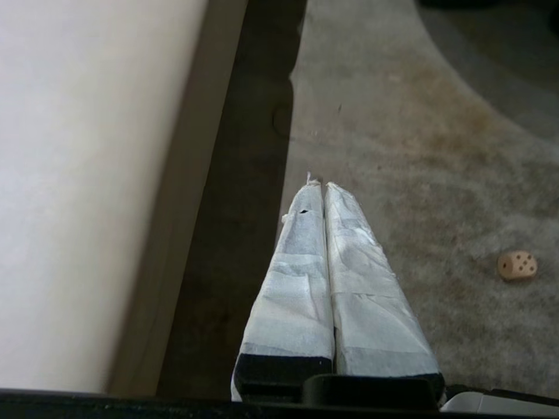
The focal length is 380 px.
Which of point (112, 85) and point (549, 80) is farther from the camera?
point (549, 80)

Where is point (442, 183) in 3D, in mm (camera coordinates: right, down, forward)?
(351, -56, 810)

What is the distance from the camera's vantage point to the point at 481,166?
834 mm

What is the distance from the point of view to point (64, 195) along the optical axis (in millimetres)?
282

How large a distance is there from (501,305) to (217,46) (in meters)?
0.686

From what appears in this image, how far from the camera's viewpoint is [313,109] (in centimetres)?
85.7

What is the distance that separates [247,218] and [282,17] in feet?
1.792

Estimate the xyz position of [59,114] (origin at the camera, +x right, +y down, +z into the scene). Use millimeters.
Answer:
(-175, -75, 303)

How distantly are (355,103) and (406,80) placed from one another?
0.154 meters

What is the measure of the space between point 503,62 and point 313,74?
1.645ft

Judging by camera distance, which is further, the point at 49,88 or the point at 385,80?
the point at 385,80

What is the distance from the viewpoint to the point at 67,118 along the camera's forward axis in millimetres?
303

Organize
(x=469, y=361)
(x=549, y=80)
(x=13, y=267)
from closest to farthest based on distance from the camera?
(x=13, y=267)
(x=469, y=361)
(x=549, y=80)

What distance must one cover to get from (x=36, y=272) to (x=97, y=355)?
0.233ft

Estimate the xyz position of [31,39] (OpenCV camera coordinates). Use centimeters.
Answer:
(-21.1, -14.5, 32.5)

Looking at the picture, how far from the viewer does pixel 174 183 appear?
348 millimetres

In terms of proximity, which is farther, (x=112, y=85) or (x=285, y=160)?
(x=285, y=160)

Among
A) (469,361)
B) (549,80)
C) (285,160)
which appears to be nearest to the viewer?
(469,361)

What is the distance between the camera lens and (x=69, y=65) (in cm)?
32.1

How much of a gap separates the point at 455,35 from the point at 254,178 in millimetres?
672

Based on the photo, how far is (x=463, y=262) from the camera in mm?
746

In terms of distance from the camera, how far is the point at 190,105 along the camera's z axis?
0.369m

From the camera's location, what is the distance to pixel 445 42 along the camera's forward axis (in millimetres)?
967
